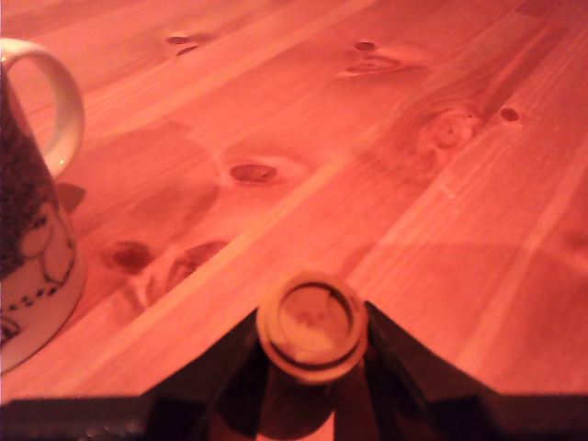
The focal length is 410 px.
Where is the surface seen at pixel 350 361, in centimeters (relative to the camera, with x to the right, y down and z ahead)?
(1.3, 3.4, 10.2)

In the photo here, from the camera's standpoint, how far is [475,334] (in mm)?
144

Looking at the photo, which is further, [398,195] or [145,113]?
[145,113]

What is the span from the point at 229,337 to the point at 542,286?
0.402ft

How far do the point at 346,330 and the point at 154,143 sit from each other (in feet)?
0.496

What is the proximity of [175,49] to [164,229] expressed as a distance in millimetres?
164

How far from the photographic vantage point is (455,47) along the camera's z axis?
29.0 cm

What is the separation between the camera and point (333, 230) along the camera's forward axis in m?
0.175

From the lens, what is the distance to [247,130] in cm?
22.1

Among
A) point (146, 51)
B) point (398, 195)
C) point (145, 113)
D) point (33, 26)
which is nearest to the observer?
point (398, 195)

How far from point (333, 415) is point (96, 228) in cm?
11.9

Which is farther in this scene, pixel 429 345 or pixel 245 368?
pixel 429 345

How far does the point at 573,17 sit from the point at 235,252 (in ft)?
1.130

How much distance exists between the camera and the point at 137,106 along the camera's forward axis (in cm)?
23.4

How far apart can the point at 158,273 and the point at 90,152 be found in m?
0.087

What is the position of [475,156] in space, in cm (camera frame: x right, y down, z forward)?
(9.0, -3.4, 20.9)

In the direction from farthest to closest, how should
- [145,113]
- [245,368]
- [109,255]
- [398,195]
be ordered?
[145,113]
[398,195]
[109,255]
[245,368]

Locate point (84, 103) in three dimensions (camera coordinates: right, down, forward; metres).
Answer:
(-0.119, -0.068, 0.234)

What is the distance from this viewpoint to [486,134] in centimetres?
22.2

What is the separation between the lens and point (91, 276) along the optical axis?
157 mm

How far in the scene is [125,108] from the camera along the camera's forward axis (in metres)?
0.232

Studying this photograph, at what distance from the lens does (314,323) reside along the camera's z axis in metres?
0.108

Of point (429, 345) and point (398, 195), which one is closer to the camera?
point (429, 345)
